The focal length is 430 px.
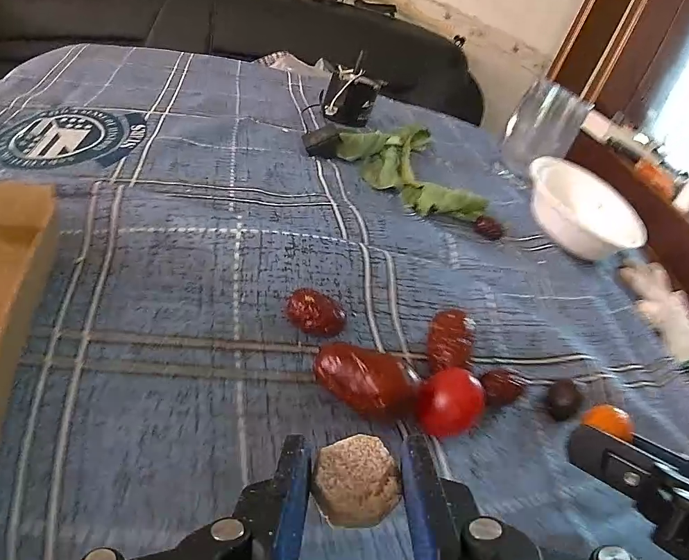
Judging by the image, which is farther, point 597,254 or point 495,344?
point 597,254

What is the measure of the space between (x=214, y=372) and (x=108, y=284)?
73 millimetres

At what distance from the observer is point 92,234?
0.200 meters

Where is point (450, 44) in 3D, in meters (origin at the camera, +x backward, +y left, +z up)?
(-1.211, -0.333, 0.777)

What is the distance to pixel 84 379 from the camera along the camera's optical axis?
14.4cm

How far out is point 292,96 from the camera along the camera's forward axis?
0.491m

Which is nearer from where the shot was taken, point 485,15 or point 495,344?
point 495,344

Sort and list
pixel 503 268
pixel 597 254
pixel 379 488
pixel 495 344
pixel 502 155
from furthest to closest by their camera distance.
1. pixel 502 155
2. pixel 597 254
3. pixel 503 268
4. pixel 495 344
5. pixel 379 488

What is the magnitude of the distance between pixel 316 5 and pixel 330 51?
0.166 m

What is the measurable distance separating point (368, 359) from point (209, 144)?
9.61 inches

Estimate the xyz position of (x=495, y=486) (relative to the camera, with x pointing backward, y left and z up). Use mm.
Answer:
(-166, -68, -91)

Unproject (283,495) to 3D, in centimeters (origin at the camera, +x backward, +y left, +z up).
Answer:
(-8.5, 1.4, -4.7)

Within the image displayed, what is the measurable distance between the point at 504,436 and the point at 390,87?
124.2 cm

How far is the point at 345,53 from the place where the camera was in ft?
3.784

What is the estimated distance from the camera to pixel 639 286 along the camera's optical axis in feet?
1.271

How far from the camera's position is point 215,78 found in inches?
18.65

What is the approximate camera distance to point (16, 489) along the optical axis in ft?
0.329

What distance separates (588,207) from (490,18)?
1.242 meters

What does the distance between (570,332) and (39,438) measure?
331 millimetres

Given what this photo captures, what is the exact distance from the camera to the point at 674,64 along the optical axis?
0.880 metres

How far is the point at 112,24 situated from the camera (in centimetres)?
96.0

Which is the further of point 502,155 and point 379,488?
point 502,155

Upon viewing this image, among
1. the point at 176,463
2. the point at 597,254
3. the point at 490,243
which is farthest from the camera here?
the point at 597,254
